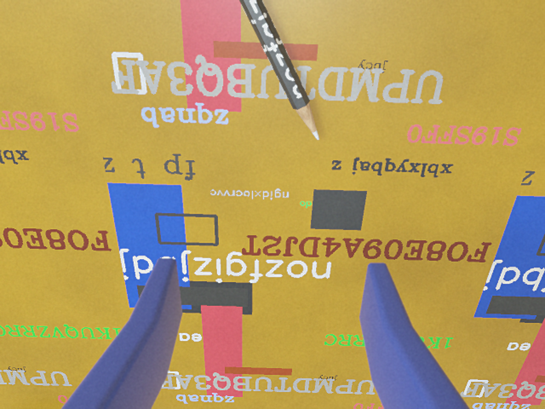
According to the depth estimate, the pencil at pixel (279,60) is 0.19 m from the camera.
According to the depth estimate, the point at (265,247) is 0.25 m from the camera.
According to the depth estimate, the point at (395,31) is 0.19 m from the camera.
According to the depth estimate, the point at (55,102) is 0.21 m from the camera.
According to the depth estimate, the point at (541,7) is 0.19 m from the camera.
